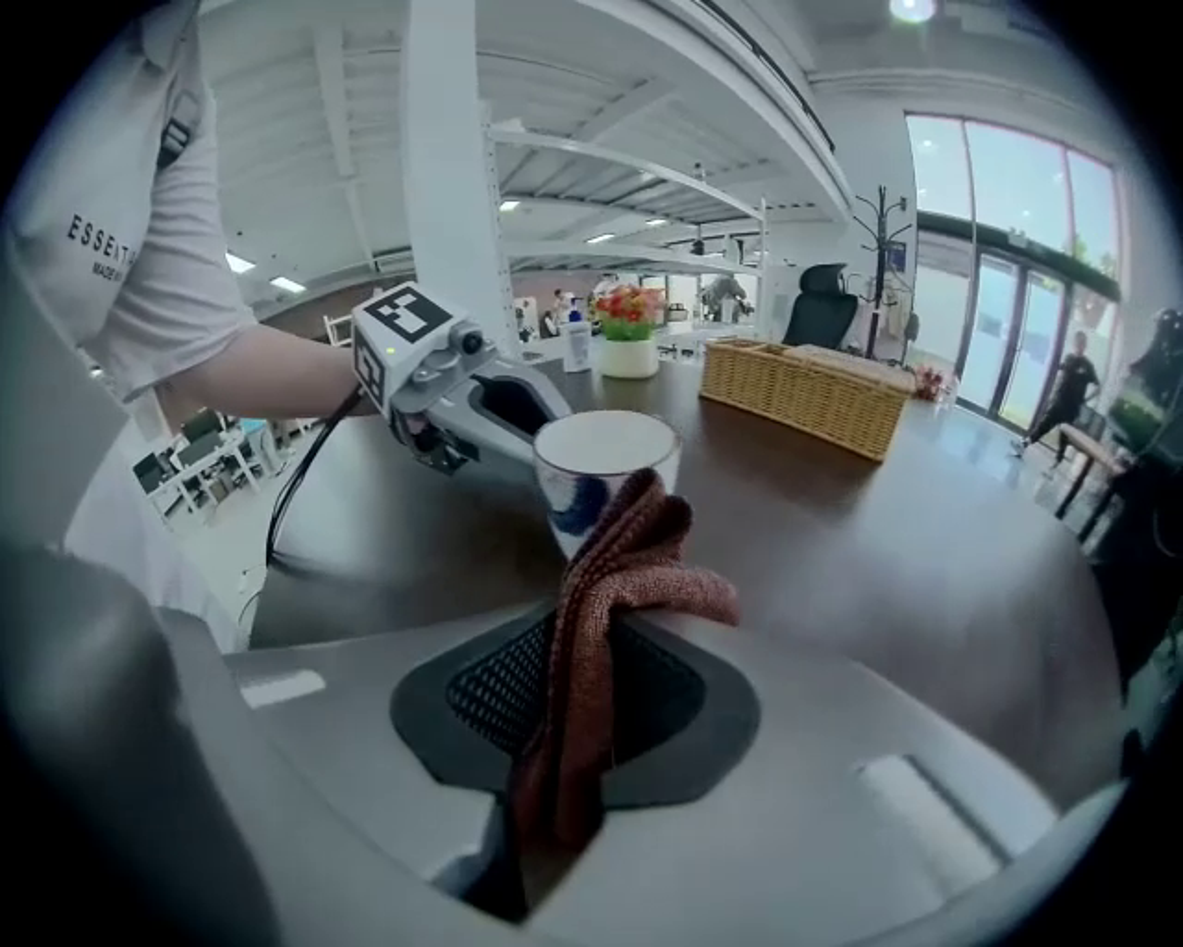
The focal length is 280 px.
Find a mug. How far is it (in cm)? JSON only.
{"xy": [585, 455], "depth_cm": 13.7}
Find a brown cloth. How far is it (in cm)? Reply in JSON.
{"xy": [631, 563], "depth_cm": 9.6}
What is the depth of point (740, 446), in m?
0.310
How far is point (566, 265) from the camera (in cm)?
126.4
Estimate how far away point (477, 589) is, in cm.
17.2
